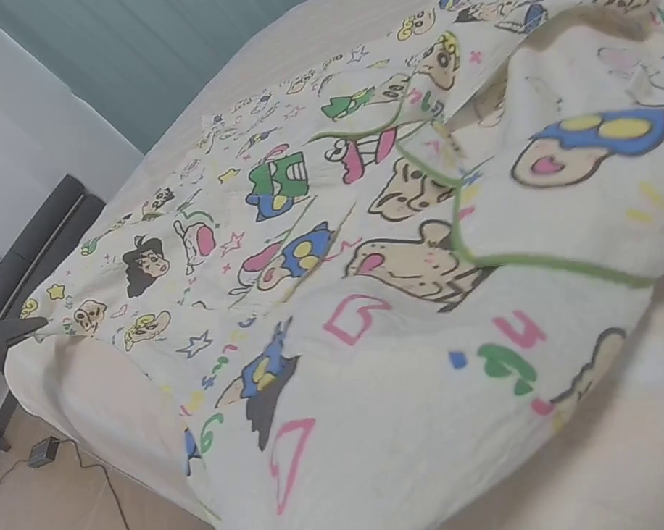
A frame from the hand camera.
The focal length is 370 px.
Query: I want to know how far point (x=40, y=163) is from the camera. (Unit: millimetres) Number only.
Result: 1937
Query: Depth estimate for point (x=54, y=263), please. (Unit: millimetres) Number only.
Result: 1725
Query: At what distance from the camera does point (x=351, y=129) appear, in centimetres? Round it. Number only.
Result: 24
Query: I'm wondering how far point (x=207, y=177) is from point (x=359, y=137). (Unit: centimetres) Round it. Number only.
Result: 21
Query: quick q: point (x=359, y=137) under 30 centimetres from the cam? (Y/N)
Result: Y.
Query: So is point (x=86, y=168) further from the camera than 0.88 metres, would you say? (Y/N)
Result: Y.
